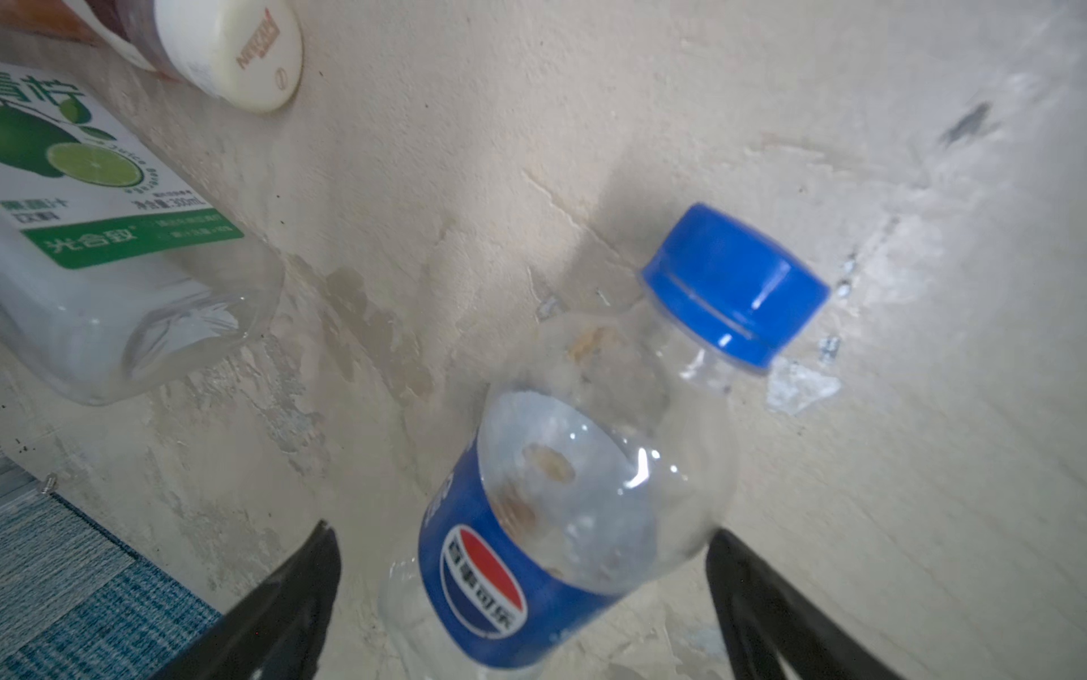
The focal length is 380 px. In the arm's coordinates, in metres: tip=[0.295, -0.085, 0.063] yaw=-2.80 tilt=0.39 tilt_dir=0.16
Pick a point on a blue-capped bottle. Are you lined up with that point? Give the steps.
Blue-capped bottle: at (583, 497)
Going straight down, the gripper lands at: (519, 548)
Offset right in the image ≈ 0.015 m
Offset up in the image ≈ 0.025 m
Image right, in the arm's axes = (cos(yaw), sin(yaw)) = (cos(-2.80), sin(-2.80)) = (-0.942, -0.335)
Image up, in the arm's axes = (-sin(yaw), cos(yaw)) = (0.335, -0.942)
Move = offset right × image right + offset up × image up = 0.015 × (-0.942, -0.335) + 0.025 × (0.335, -0.942) = (-0.006, -0.029) m
New position = tip + move = (0.295, -0.085) + (-0.006, -0.029) = (0.289, -0.114) m
Length of the move = √((-0.006)² + (-0.029)²) = 0.030 m
Lined up (within 0.02 m)? 0.030 ≥ 0.02, so no
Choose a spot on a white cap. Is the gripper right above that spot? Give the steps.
White cap: at (232, 43)
Going straight down, the gripper lands at: (519, 548)
Offset right in the image ≈ -0.084 m
Offset up in the image ≈ 0.108 m
Image right, in the arm's axes = (cos(yaw), sin(yaw)) = (cos(-2.80), sin(-2.80)) = (-0.942, -0.335)
Image up, in the arm's axes = (-sin(yaw), cos(yaw)) = (0.335, -0.942)
Move = offset right × image right + offset up × image up = -0.084 × (-0.942, -0.335) + 0.108 × (0.335, -0.942) = (0.115, -0.074) m
New position = tip + move = (0.295, -0.085) + (0.115, -0.074) = (0.410, -0.159) m
Length of the move = √(0.115² + (-0.074)²) = 0.137 m
Lined up (within 0.02 m)? 0.137 ≥ 0.02, so no
